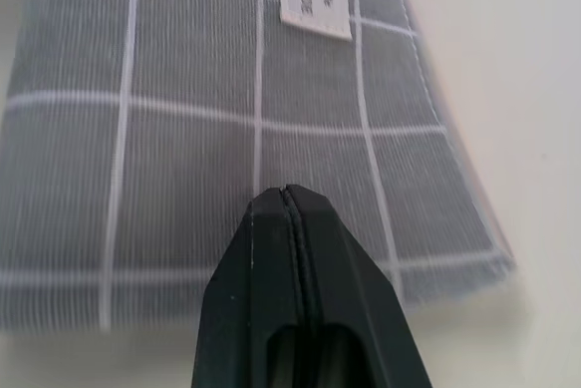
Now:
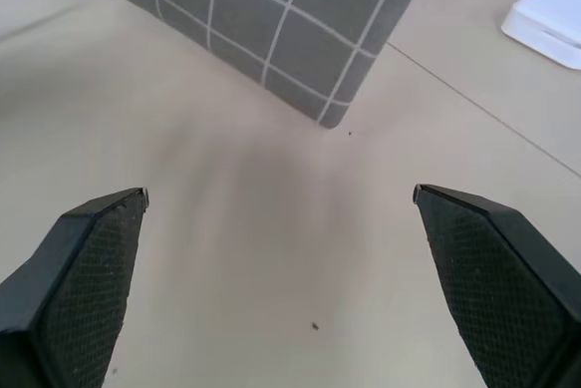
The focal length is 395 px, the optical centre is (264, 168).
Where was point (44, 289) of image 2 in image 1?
on the gripper
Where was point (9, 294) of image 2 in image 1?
on the gripper
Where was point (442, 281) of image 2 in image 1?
on the gripper
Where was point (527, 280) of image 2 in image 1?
on the gripper
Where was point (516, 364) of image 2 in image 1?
on the gripper
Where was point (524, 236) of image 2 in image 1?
on the gripper
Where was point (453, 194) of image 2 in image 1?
on the gripper
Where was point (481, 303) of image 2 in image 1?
on the gripper
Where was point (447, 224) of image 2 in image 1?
on the gripper
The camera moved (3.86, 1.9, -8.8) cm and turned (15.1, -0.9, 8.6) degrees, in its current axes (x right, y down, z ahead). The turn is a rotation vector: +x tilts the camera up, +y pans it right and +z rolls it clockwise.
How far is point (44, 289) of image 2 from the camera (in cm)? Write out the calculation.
Same point in image 1: it moves with the camera, so can't triangulate
Depth ≈ 5.9 cm
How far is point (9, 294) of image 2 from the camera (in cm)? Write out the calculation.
Same point in image 1: it moves with the camera, so can't triangulate
Depth ≈ 5.9 cm
